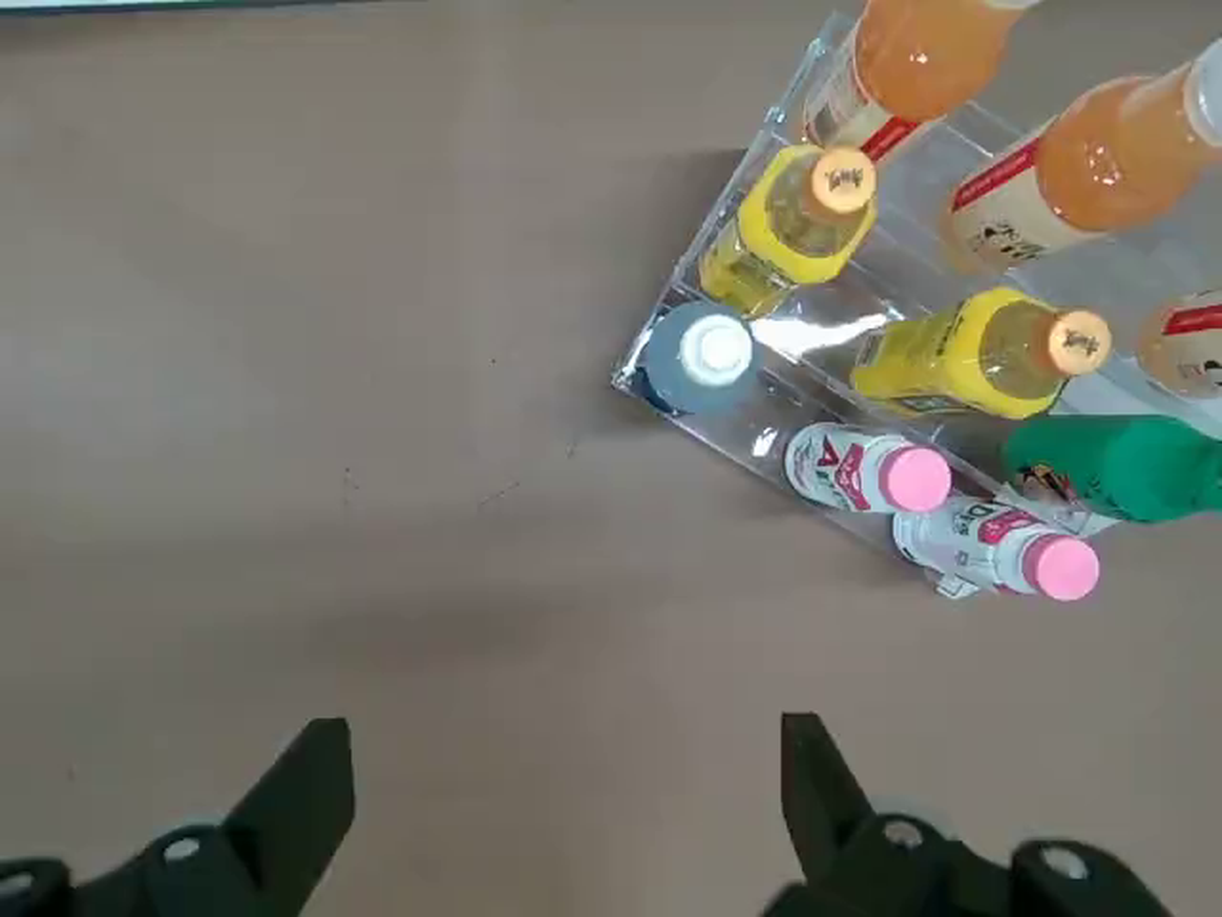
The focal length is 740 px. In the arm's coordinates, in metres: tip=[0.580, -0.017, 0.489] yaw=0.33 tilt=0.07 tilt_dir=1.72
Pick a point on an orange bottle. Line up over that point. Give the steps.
Orange bottle: at (1131, 148)
Where the gripper would land: (598, 501)
Offset right in the picture ~ 0.217 m
Offset up in the picture ~ 0.172 m
Picture right, in the arm's axes = (cos(yaw), sin(yaw)) = (cos(0.33), sin(0.33)) = (0.946, 0.324)
Picture up, in the arm's axes = (-sin(yaw), cos(yaw)) = (-0.324, 0.946)
Move = offset right * picture right + offset up * picture up = 0.217 * (0.946, 0.324) + 0.172 * (-0.324, 0.946) = (0.150, 0.233) m
New position = tip + move = (0.580, -0.017) + (0.150, 0.233) = (0.730, 0.216) m
Length of the move = sqrt(0.150**2 + 0.233**2) = 0.277 m
Lined up already (within 0.02 m)? 0.277 >= 0.02, so no
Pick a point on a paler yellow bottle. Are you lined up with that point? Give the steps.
Paler yellow bottle: at (999, 354)
Where the gripper would land: (598, 501)
Offset right in the picture ~ 0.198 m
Offset up in the picture ~ 0.096 m
Picture right, in the arm's axes = (cos(yaw), sin(yaw)) = (cos(0.33), sin(0.33)) = (0.946, 0.324)
Picture up, in the arm's axes = (-sin(yaw), cos(yaw)) = (-0.324, 0.946)
Move = offset right * picture right + offset up * picture up = 0.198 * (0.946, 0.324) + 0.096 * (-0.324, 0.946) = (0.156, 0.155) m
New position = tip + move = (0.580, -0.017) + (0.156, 0.155) = (0.736, 0.138) m
Length of the move = sqrt(0.156**2 + 0.155**2) = 0.220 m
Lined up (within 0.02 m)? 0.220 >= 0.02, so no
